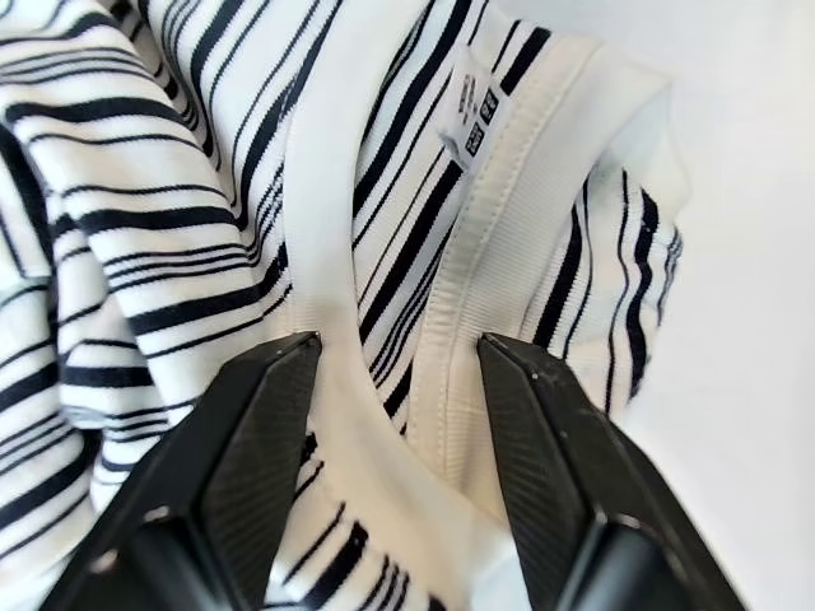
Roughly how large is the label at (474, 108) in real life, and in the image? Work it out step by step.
Actual span: about 2.6 cm
Edges: (458, 164), (487, 69)
Span in pixels = sqrt((487 - 458)^2 + (164 - 69)^2) = 99 px
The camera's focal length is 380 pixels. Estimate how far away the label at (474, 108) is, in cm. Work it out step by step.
Depth = focal length * actual span / span in pixels = 380 * 2.6 / 99 = 10.0 cm
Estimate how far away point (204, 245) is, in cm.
9.3
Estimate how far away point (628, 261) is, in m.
0.110
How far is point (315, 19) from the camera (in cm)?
10.5
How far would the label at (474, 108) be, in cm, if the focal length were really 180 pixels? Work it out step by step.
Depth = focal length * actual span / span in pixels = 180 * 2.6 / 99 = 4.7 cm
